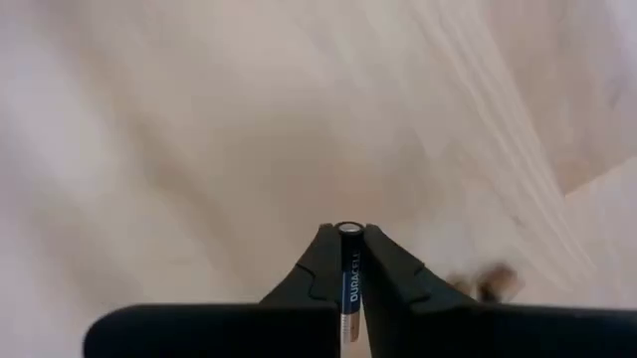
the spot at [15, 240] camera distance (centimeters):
11.7
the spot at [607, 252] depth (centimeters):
13.9
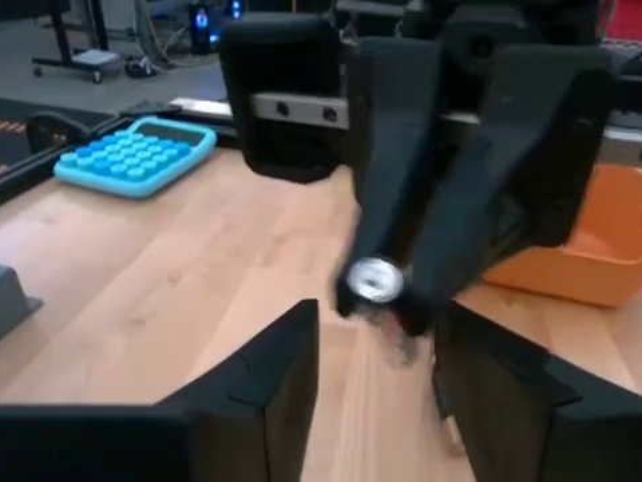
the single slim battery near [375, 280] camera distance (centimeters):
8.4
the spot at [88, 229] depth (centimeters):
39.3
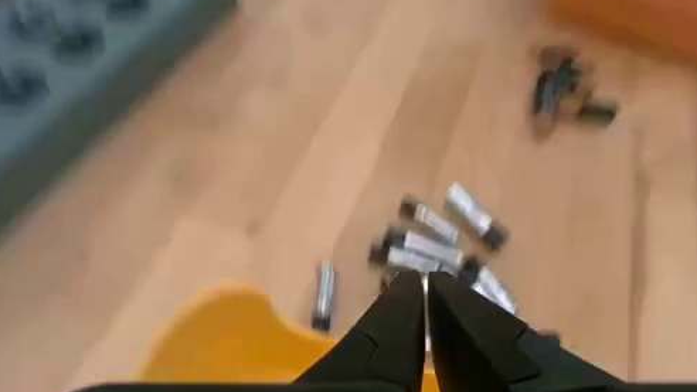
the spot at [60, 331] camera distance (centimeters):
24.6
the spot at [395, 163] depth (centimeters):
32.0
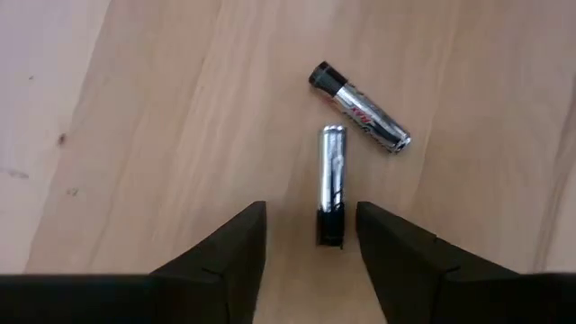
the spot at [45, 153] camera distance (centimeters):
11.7
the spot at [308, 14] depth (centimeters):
11.5
